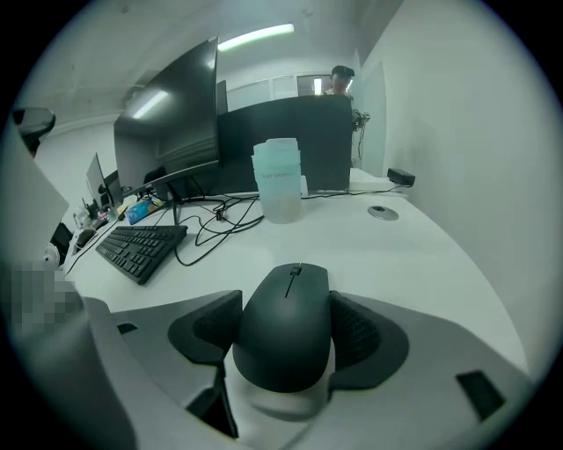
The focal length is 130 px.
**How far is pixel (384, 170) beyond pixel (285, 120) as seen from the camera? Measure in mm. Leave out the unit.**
1400

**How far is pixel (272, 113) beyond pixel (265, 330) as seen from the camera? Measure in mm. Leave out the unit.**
216

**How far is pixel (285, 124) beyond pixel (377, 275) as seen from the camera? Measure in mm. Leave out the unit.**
136

